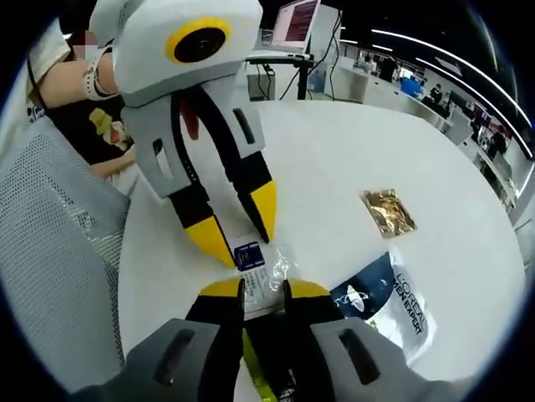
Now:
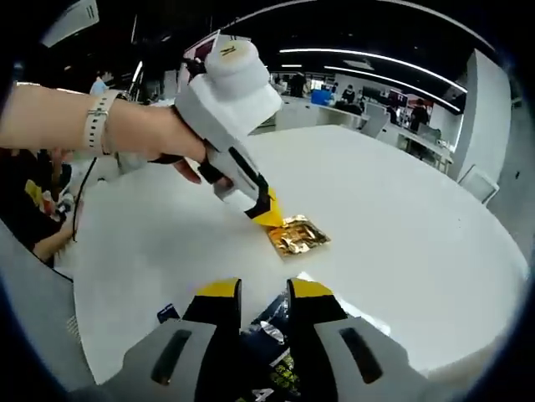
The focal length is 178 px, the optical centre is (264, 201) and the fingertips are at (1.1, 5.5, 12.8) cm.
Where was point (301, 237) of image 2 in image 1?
[396, 217]
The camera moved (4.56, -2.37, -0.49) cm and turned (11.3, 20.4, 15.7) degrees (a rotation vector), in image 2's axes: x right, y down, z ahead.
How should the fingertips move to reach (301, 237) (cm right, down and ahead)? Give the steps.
Same point in image 1: (396, 217)
Lens distortion: too large to triangulate
Estimated depth ≈ 20.9 cm
Right of the camera ≈ 4.4 cm
Down from the camera ≈ 4.4 cm
From the fingertips = (right, down, depth) - fingertips = (4.4, 4.4, 20.9) - (1.1, 5.5, 12.8) = (3.3, -1.1, 8.1) cm
Is that point where the fingertips would close? no
